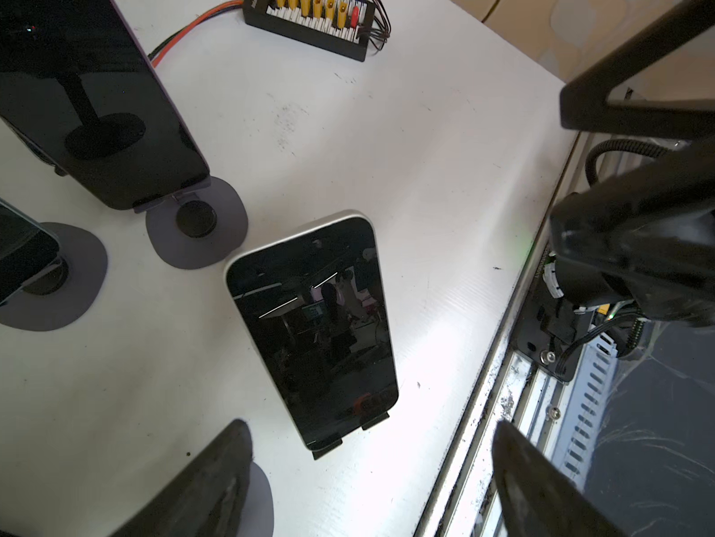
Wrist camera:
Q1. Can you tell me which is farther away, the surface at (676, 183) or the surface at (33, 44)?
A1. surface at (33, 44)

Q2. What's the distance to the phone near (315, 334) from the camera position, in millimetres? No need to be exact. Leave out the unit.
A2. 159

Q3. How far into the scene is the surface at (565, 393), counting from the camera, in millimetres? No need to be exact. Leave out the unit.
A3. 290

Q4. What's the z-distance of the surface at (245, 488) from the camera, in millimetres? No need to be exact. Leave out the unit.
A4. 95

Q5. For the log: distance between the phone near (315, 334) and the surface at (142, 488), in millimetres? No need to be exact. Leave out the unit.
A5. 198

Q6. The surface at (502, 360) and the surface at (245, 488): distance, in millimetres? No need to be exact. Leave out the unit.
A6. 270

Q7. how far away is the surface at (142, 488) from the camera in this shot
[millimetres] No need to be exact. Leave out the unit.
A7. 233

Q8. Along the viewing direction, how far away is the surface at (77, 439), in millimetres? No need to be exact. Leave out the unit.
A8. 235

